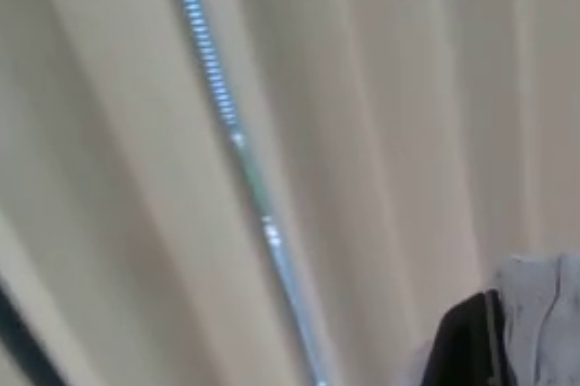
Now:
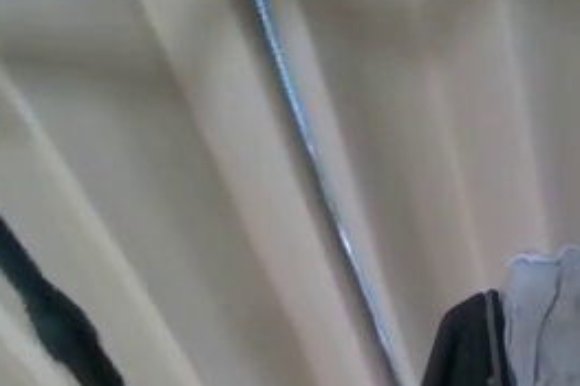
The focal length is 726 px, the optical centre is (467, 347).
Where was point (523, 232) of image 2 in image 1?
[427, 136]
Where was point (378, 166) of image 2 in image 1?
[273, 52]
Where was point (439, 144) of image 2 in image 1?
[337, 36]
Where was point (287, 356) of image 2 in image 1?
[170, 295]
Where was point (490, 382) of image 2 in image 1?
on the gripper
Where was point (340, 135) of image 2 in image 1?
[233, 7]
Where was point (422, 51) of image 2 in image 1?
out of view
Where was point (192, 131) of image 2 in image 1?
[54, 13]
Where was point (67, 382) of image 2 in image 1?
out of view
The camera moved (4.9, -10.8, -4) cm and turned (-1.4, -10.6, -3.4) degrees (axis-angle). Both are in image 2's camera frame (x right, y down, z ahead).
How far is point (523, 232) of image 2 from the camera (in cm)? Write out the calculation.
Same point in image 1: (427, 136)
Lens distortion: small
Without the rotation = (427, 136) rotated by (1.4, 10.6, 3.4) degrees = (575, 117)
Shift in y = 117 - 232 = -115 px
Pixels from centre = 117 - 347 = -230 px
Depth = (focal length * move down - pixels from centre * move ahead) / shift = (726 * (-10.8) - (-230) * (-4)) / (-115) = (-7840.8 - 920) / (-115) = -8760.8 / (-115) = 76.2 cm
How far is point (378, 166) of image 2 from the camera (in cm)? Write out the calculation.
Same point in image 1: (273, 52)
Lens distortion: small
Without the rotation = (273, 52) rotated by (1.4, 10.6, 3.4) degrees = (428, 33)
Shift in y = 33 - 166 = -133 px
Pixels from centre = 33 - 347 = -314 px
Depth = (focal length * move down - pixels from centre * move ahead) / shift = (726 * (-10.8) - (-314) * (-4)) / (-133) = (-7840.8 - 1256) / (-133) = -9096.8 / (-133) = 68.4 cm
